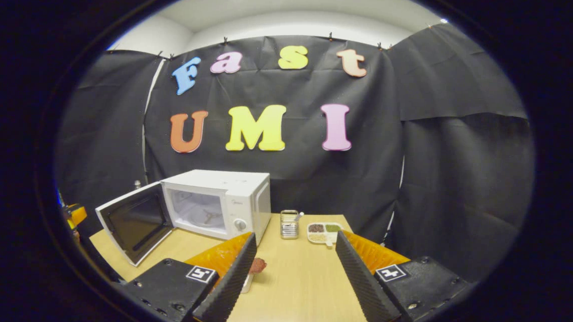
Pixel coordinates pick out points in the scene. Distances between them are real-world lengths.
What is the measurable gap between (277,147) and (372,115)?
61.5cm

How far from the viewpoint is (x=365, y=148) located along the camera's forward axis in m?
0.863

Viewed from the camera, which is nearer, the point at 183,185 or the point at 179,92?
the point at 183,185

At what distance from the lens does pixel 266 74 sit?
878 millimetres

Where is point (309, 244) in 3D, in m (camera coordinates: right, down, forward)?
(0.087, 0.364, 0.544)

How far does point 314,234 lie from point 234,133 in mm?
747

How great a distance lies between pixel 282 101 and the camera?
0.892 m

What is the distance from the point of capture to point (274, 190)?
0.918 meters

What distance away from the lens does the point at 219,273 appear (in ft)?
0.228

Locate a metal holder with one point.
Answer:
[289,223]

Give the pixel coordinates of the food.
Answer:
[258,265]

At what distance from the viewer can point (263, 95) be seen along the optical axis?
891mm

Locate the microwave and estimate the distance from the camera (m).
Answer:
(228,199), 0.466 m

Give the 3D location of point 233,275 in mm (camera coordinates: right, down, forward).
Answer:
(-34, 80, 71)

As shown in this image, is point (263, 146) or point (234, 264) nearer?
point (234, 264)

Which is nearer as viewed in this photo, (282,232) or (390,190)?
(282,232)

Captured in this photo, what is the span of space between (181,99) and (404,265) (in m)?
1.259

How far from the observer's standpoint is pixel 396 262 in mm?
68

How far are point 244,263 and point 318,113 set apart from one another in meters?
0.903

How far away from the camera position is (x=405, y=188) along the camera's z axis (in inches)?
29.54

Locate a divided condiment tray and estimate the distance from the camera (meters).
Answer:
[324, 232], 0.608 meters
